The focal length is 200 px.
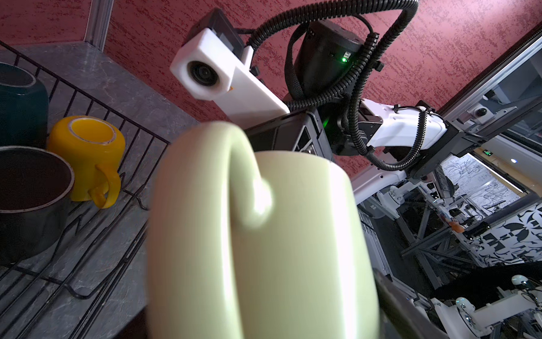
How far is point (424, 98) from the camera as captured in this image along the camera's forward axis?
0.659 metres

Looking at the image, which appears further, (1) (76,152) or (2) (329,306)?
(1) (76,152)

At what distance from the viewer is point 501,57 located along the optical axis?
1.901ft

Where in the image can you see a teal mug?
(15, 107)

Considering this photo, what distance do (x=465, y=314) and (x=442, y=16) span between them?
3.237ft

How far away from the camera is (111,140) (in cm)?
30.2

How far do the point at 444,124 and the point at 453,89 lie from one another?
0.442 metres

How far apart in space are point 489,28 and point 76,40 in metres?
1.177

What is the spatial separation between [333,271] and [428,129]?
36.1 centimetres

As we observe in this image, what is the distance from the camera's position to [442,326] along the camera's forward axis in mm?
800

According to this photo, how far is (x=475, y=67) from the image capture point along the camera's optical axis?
60.1 cm

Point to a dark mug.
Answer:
(21,198)

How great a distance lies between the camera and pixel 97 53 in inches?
23.29

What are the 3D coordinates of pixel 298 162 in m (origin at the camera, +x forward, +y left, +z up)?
(0.078, -0.011, 0.003)

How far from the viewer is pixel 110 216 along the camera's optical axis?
0.358 meters

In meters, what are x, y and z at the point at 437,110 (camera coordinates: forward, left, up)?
(0.677, -0.567, 0.186)

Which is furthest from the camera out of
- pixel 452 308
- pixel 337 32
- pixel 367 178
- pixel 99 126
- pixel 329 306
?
pixel 452 308

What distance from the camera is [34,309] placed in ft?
0.816

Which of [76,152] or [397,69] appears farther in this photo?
[397,69]

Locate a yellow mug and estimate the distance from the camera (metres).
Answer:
[88, 154], 0.276 metres
